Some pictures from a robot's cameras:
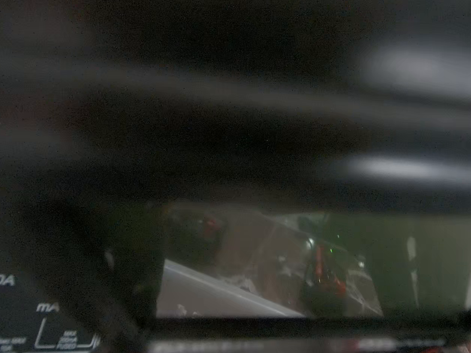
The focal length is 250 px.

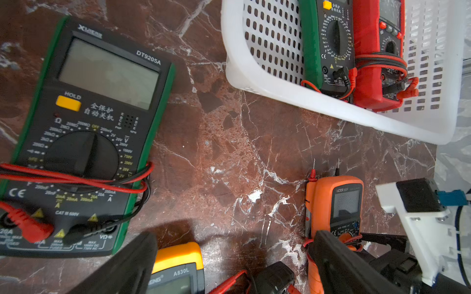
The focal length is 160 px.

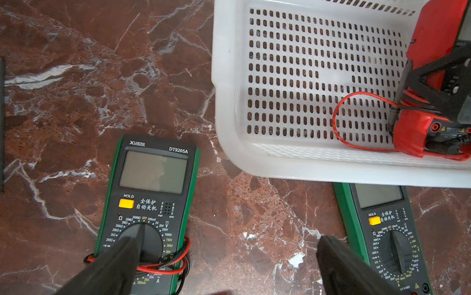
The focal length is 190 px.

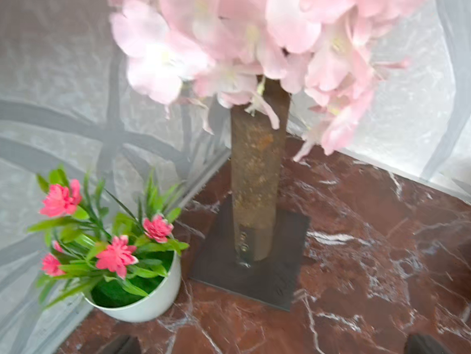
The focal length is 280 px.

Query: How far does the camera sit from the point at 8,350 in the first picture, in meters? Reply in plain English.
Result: Estimated at 0.106 meters.
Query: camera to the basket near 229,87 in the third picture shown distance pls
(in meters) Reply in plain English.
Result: Estimated at 0.136 meters.
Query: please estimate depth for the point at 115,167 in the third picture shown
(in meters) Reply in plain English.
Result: 0.187 meters from the camera.
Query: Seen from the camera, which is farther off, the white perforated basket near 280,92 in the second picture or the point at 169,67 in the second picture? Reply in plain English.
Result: The point at 169,67 in the second picture is the farther one.
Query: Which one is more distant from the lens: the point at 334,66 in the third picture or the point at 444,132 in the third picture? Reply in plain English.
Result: The farther one is the point at 334,66 in the third picture.
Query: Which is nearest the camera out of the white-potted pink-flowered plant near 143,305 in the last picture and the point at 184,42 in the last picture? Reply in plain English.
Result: Closer: the point at 184,42 in the last picture
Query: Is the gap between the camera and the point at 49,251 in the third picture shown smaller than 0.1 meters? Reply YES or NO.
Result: NO
